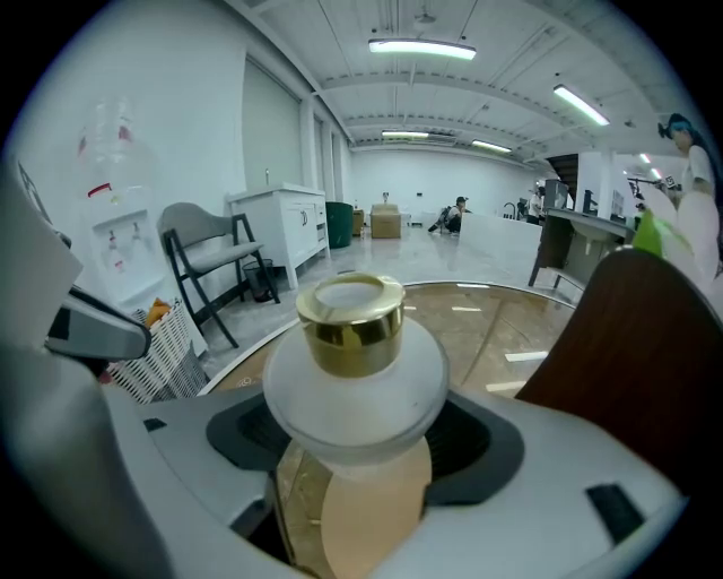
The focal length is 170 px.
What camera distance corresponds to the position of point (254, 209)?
3.492ft

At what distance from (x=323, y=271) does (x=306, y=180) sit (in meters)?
1.911

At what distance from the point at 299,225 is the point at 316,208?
44.7 centimetres

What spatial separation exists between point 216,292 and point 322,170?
3.244 meters

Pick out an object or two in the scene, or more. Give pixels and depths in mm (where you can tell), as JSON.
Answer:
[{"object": "chair", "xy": [216, 255]}, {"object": "white cabinet", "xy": [282, 227], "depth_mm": 1109}, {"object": "water dispenser", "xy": [120, 239]}]

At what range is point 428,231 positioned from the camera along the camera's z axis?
160.22 inches

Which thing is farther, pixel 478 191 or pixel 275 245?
pixel 478 191

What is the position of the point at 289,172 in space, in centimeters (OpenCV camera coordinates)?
(-103.1, -173.9, 204.0)

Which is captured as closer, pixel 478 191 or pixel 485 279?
pixel 485 279

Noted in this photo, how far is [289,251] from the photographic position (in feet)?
4.000

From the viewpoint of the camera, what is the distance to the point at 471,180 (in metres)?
4.308

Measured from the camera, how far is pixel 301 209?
132.7cm

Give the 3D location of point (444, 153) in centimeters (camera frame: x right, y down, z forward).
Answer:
(255.0, -434.2, 408.8)

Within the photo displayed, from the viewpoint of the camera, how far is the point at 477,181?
428.5 cm

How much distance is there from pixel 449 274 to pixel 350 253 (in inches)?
49.53

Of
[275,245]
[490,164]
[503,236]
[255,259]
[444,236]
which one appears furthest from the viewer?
[490,164]

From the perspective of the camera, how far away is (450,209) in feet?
11.181

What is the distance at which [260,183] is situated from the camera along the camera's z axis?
59.78 inches
